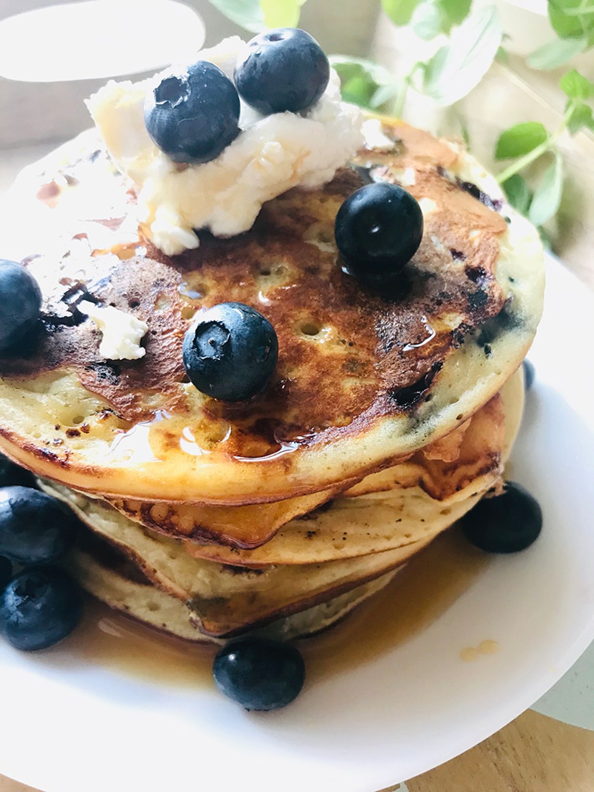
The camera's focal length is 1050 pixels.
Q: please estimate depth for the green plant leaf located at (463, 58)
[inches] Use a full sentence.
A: Measured from the camera, the green plant leaf located at (463, 58) is 10.0 in away.
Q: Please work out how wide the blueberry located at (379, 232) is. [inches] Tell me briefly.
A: In reality, the blueberry located at (379, 232) is 0.6 in wide.
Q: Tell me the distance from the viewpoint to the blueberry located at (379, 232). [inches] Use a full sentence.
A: The photo places the blueberry located at (379, 232) at a depth of 6.6 in.
